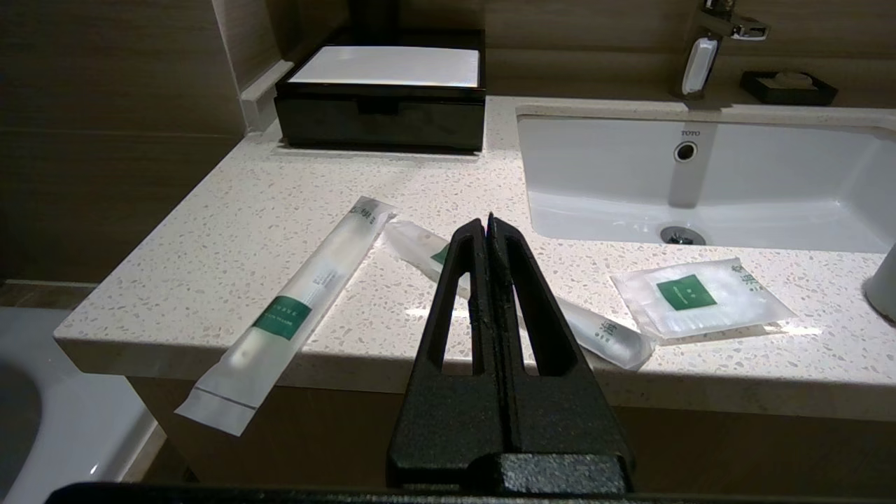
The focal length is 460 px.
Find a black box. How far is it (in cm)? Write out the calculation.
Pixel: (402, 117)
Opposite edges: (276, 91), (485, 91)
Apparent span = 485 - 276 = 209 px
True span ≈ 21.0 cm
Distance from the camera = focal length × true span / apparent span = 460 × 21.0 / 209 = 46.2 cm
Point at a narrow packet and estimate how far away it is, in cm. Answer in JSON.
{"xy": [232, 389], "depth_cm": 24.9}
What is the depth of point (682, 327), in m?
0.285
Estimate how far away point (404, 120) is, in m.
0.465
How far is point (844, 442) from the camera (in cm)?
30.6
